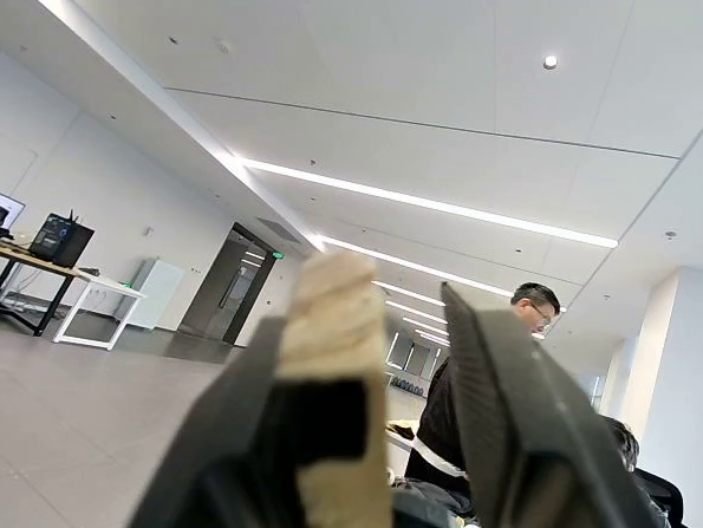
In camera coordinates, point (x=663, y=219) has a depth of 2.1 m.
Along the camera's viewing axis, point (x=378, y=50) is 2.0 m out.
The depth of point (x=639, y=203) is 2.1 m.
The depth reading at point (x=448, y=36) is 1.7 m.
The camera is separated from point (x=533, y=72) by 1.7 m.
